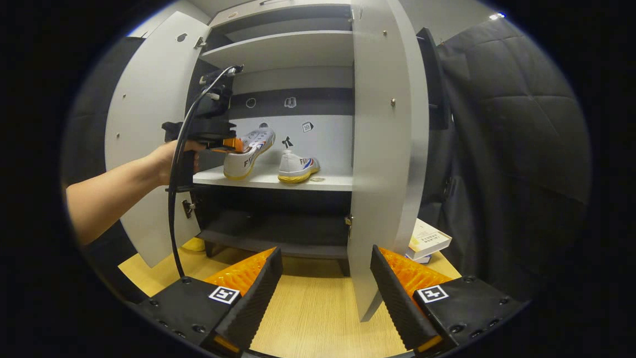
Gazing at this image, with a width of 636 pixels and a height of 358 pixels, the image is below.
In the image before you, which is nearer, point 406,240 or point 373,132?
point 406,240

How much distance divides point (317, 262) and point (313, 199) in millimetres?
256

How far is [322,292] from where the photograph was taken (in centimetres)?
37.2

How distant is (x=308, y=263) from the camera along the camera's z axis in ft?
1.624

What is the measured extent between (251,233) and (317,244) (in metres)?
0.196

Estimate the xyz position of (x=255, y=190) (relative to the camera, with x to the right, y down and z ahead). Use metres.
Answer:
(-0.241, 0.053, 0.651)

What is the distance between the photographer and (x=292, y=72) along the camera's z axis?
1.806 ft

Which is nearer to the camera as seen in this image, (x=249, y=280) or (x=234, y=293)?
(x=234, y=293)

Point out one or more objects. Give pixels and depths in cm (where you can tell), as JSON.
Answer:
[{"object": "floor", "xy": [314, 310]}, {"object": "book", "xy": [428, 238], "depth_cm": 47.4}, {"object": "gripped shoe", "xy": [248, 152], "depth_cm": 37.0}]

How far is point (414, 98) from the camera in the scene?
90 mm

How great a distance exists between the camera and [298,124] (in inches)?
23.74

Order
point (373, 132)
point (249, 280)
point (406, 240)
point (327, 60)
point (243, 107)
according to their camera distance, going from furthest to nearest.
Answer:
1. point (243, 107)
2. point (327, 60)
3. point (373, 132)
4. point (406, 240)
5. point (249, 280)

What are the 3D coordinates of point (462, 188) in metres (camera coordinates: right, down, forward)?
(0.784, 0.061, 0.726)

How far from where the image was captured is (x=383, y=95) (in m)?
0.146

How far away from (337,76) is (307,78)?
4.45 inches

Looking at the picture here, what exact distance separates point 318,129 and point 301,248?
44.2 cm

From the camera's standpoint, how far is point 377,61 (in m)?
0.150

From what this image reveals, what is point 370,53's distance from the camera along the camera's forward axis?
16.8 cm
